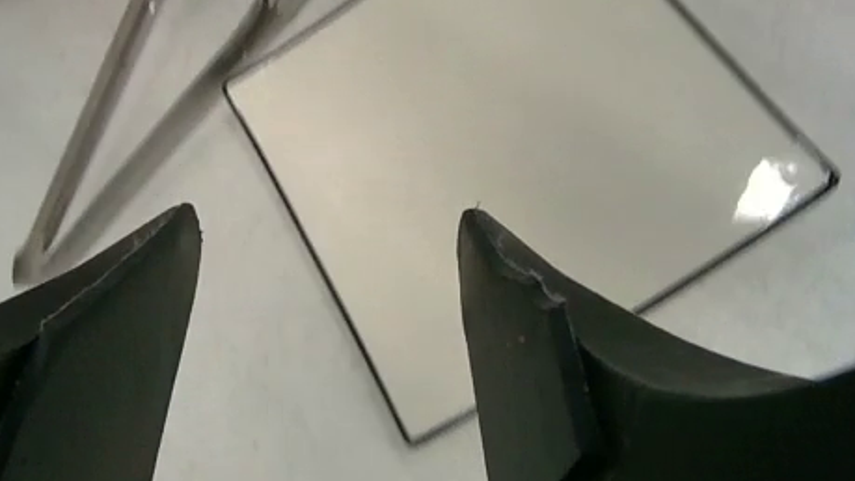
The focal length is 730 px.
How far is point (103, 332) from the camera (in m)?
0.095
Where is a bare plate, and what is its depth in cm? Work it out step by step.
Position in the image: (516, 77)
Endpoints: (321, 265), (690, 19)
Size in the image = √((690 − 321)² + (265 − 19)²) = 443 px
Real size ≈ 21.2 cm
Distance = focal length × real size / size in the image = 730 × 21.2 / 443 = 34.9 cm
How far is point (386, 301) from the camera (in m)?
0.351
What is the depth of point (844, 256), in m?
0.305
